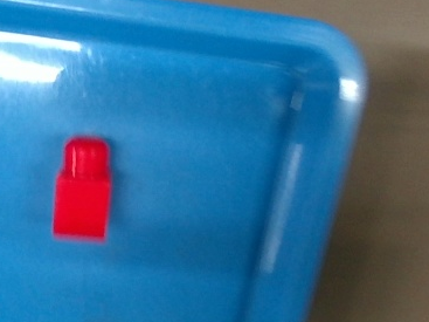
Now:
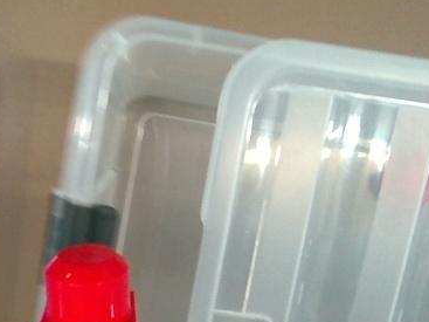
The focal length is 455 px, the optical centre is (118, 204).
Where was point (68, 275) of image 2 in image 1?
moved
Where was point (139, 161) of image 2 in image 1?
out of view
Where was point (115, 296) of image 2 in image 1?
moved
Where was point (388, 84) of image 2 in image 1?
out of view
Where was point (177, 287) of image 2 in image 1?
out of view
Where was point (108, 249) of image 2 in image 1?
moved
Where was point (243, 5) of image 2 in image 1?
out of view
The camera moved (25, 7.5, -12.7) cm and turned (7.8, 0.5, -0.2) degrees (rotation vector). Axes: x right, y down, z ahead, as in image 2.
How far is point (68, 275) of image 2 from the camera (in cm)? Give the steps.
In image 1: it moved, so can't triangulate
Depth ~ 13.2 cm
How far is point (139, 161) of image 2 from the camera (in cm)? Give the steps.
In image 1: out of view, so can't triangulate
Depth ~ 41.4 cm
